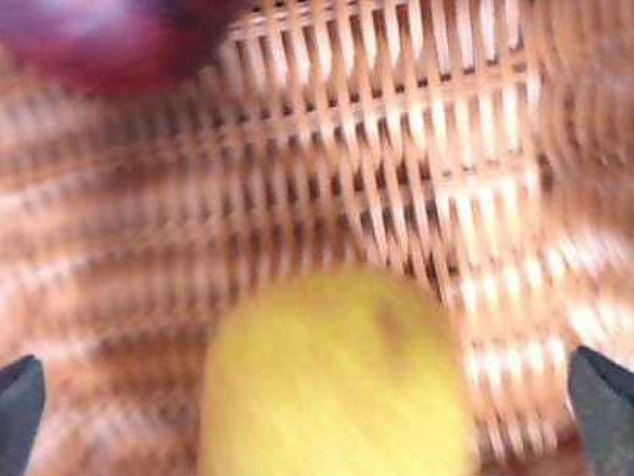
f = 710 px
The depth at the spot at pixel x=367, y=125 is 16.6 centimetres.
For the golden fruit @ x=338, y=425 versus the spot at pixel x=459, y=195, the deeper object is the spot at pixel x=459, y=195.
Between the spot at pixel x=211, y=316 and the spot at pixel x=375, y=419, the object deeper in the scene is the spot at pixel x=211, y=316.
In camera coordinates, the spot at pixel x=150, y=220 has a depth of 17.7 centimetres.
